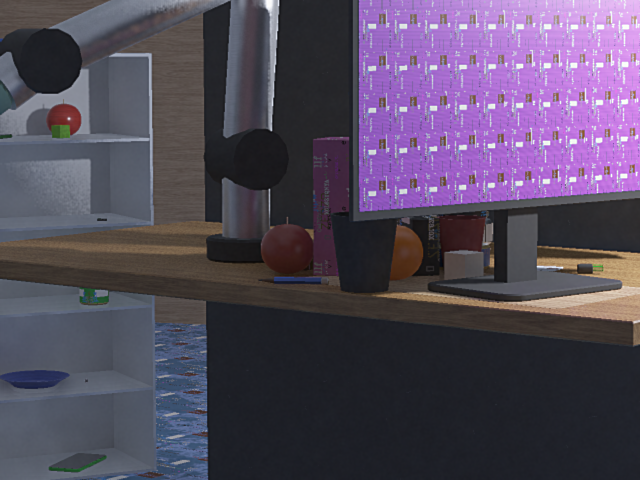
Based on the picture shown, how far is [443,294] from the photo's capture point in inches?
97.97

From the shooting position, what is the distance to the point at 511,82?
8.151ft

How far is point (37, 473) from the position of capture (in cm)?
431.0

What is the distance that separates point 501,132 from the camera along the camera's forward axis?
248.0cm

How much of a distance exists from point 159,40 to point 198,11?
378.7 centimetres

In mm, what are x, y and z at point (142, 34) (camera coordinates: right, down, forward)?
(-253, -293, 2763)

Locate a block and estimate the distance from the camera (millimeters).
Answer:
(463,264), 2614 millimeters

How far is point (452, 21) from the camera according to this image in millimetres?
2410

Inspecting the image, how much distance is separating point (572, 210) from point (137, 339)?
1.585 m

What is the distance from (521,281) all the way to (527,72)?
273 millimetres

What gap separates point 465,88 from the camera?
95.80 inches

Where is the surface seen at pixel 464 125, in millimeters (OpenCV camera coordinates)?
(182, -144, 2437)

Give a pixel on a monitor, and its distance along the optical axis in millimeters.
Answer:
(494, 121), 2470 millimeters

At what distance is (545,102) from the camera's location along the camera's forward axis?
8.290ft

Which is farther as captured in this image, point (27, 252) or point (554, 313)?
point (27, 252)

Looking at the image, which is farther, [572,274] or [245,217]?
[245,217]

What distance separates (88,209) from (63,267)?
168.2 cm

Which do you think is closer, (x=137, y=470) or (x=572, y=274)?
(x=572, y=274)

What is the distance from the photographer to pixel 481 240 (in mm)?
2685
